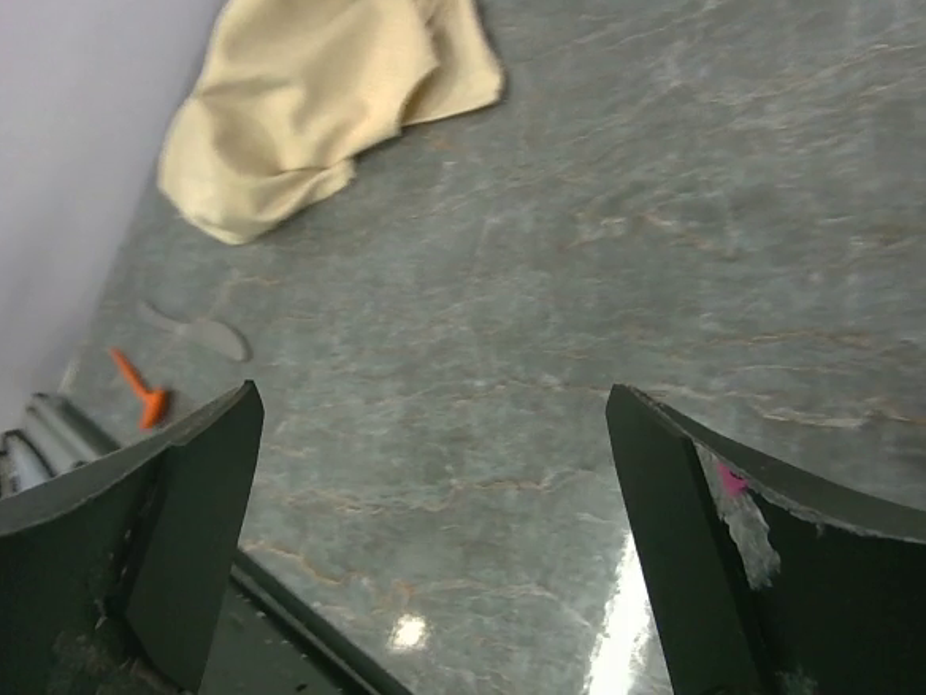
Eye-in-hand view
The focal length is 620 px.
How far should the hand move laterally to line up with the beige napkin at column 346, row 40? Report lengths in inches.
2.5in left
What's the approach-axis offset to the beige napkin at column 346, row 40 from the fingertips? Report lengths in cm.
35.2cm
